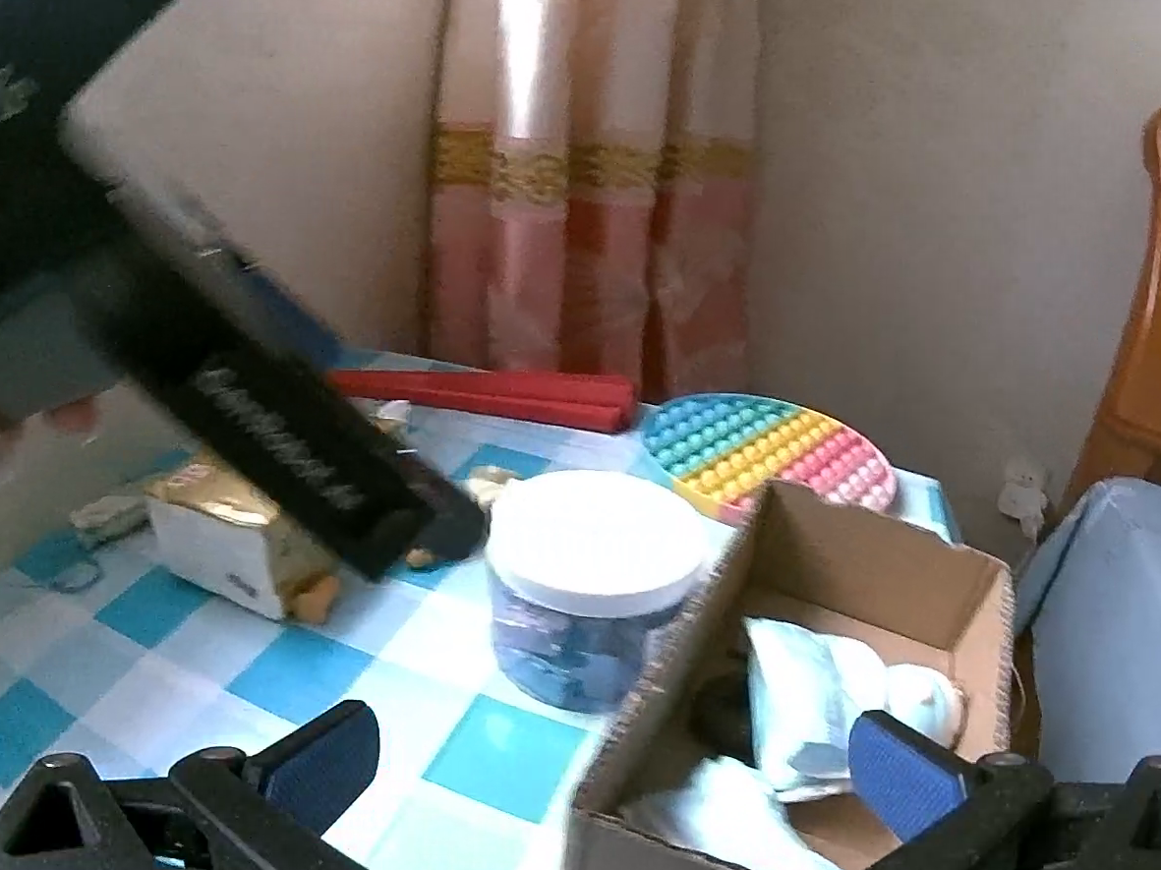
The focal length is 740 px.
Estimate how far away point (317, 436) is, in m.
0.112
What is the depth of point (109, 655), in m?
0.300
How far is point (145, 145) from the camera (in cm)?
35.2
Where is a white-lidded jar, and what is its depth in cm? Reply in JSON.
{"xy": [595, 557], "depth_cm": 29.9}
